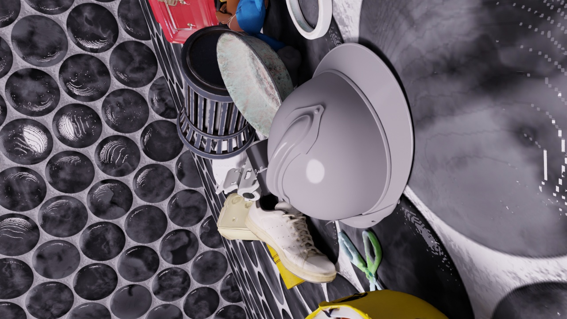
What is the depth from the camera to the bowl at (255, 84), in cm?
56.4
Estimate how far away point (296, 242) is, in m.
0.734
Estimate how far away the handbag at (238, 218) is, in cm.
96.1
